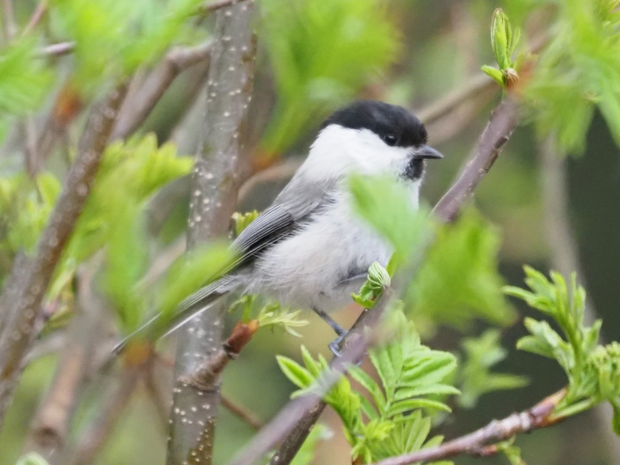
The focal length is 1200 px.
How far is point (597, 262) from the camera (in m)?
0.455
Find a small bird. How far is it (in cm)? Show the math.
Pixel: (323, 217)
Edges: (117, 351), (412, 115)
Size in the image = sqrt((412 - 117)**2 + (351 - 115)**2) = 378 px
True size ~ 10.8 cm
Distance = focal length * true size / size in the image = 1200 * 10.8 / 378 = 34.3 cm
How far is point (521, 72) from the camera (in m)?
0.187
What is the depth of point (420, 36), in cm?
46.4
